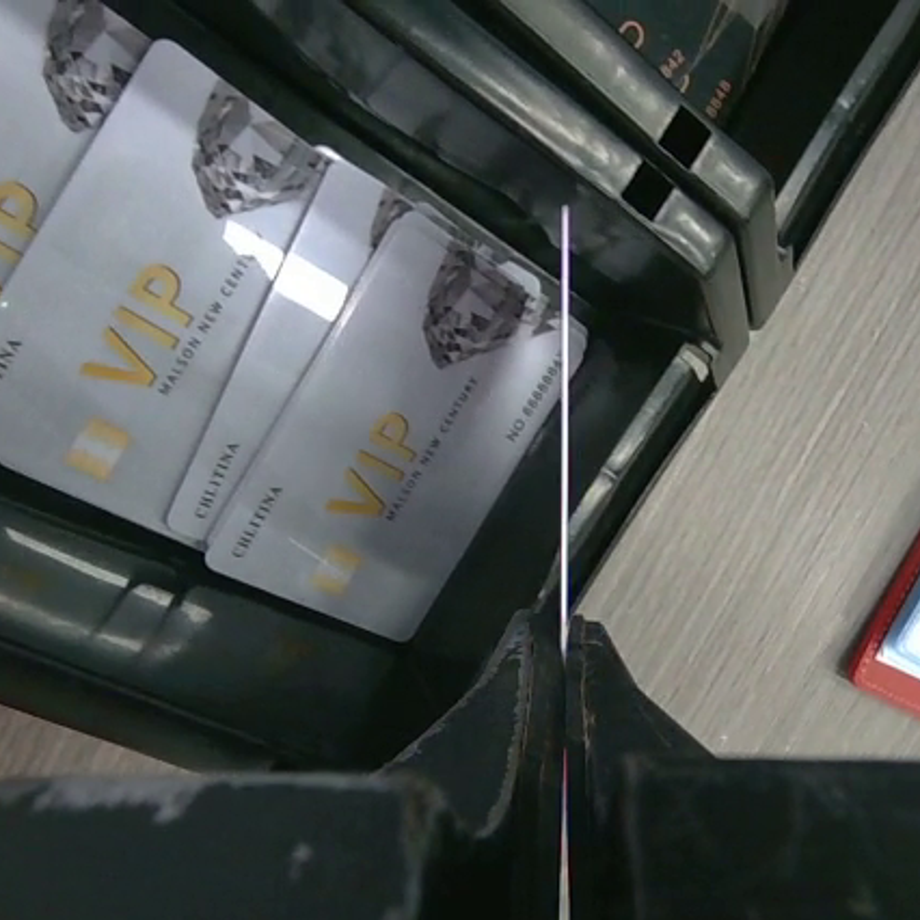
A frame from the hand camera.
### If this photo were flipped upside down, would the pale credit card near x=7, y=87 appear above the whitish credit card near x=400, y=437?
no

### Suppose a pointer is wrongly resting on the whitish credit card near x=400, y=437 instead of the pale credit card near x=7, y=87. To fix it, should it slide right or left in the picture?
left

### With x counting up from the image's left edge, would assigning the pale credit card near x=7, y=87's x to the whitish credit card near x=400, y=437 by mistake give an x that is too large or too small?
too small

